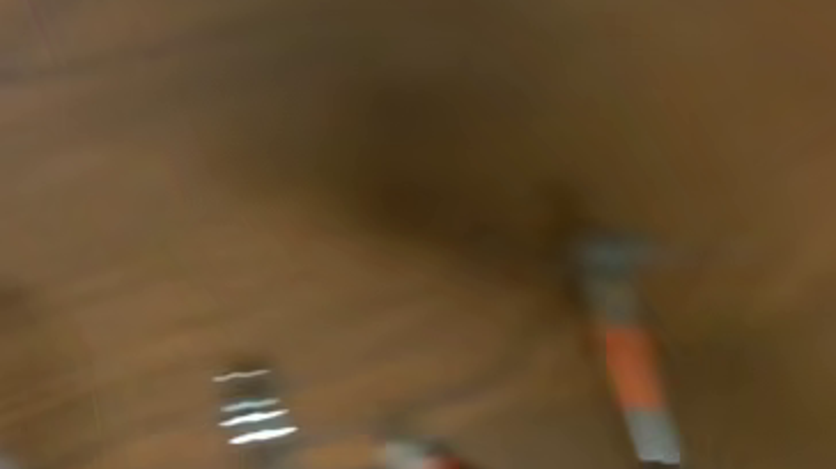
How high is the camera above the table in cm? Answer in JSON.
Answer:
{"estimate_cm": 33.2}
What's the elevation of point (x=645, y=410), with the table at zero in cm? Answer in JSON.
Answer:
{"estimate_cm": 0.0}
